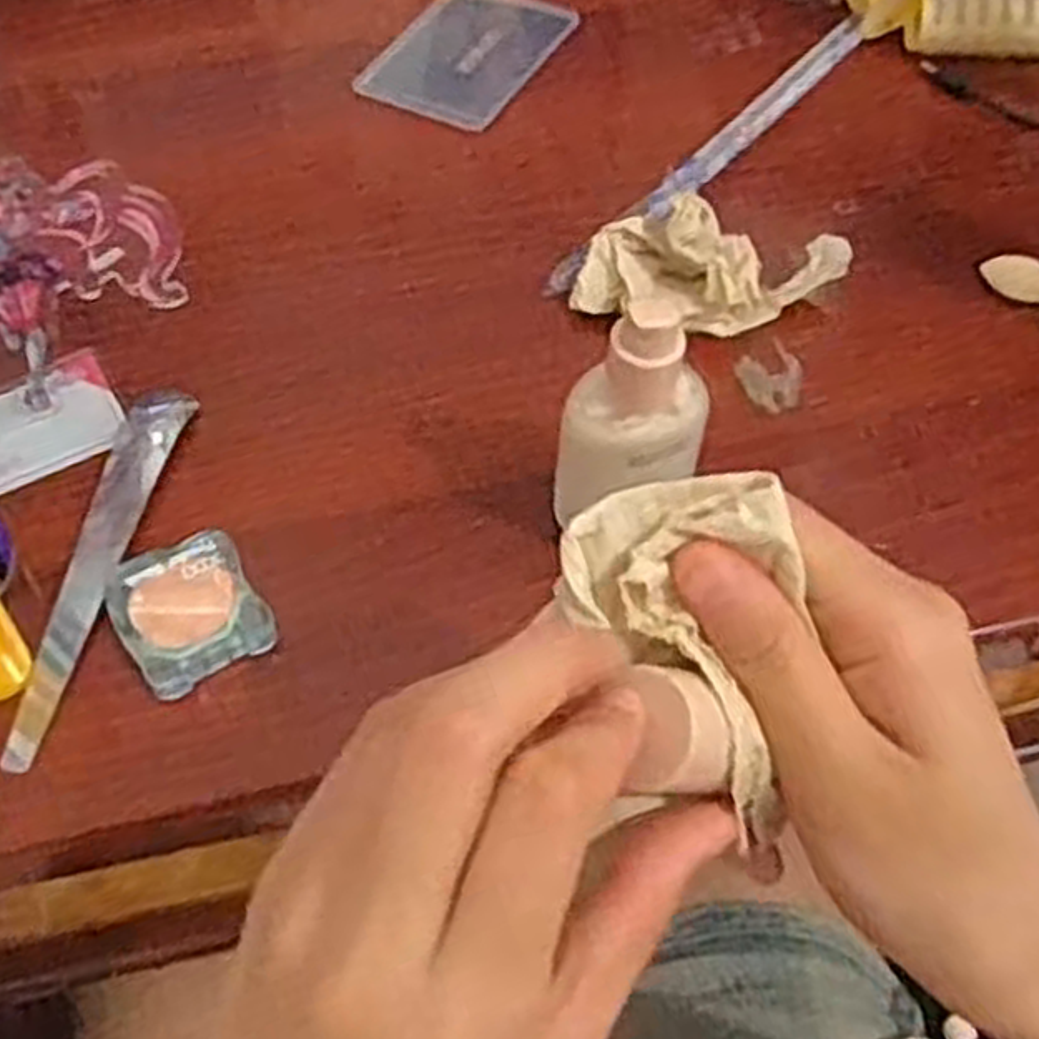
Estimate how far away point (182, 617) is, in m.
0.39
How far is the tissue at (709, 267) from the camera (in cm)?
46.5
